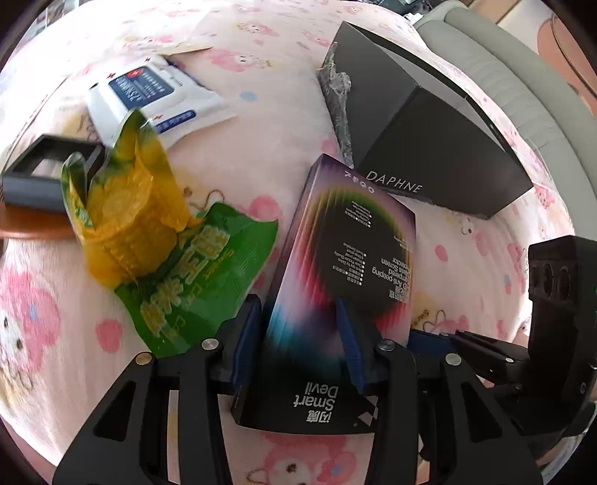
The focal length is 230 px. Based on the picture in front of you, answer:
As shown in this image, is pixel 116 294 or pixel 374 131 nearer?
pixel 116 294

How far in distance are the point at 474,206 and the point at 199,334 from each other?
0.346 meters

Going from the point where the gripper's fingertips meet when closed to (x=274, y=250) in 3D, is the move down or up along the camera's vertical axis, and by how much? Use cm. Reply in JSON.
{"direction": "up", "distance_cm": 3.0}

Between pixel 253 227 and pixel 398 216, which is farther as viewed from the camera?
pixel 398 216

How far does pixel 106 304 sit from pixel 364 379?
0.123 m

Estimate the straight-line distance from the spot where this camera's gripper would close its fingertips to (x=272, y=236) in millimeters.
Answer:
41

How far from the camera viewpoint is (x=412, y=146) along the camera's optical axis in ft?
0.536

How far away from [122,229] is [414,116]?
0.631 feet

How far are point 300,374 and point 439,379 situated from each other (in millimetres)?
66

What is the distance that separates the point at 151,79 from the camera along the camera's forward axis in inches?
5.27

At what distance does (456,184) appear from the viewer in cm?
20.7

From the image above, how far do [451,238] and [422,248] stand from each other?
70 millimetres

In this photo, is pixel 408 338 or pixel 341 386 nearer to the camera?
pixel 341 386

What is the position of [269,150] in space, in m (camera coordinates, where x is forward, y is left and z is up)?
(0.163, 0.021, 0.070)

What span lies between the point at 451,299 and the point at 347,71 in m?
0.262

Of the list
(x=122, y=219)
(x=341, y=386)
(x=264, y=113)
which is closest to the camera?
(x=122, y=219)

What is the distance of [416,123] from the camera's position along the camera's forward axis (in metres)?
0.140

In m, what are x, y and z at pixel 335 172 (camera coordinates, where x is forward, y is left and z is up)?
(0.159, -0.028, 0.051)

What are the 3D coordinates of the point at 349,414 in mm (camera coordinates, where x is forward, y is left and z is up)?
(98, -29, -95)

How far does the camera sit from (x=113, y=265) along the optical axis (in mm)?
82

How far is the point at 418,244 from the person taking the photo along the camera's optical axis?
0.186 m

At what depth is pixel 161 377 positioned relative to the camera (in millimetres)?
62

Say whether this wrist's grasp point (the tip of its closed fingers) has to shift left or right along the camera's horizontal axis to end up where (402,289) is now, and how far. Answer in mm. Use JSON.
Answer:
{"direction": "right", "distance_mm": 73}

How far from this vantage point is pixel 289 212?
5.84 inches

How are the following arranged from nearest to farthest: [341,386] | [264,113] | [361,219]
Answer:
1. [341,386]
2. [361,219]
3. [264,113]

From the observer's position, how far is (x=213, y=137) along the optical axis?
5.78 inches

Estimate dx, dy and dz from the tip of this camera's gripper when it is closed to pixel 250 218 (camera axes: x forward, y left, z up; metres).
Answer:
(0.004, 0.027, 0.049)
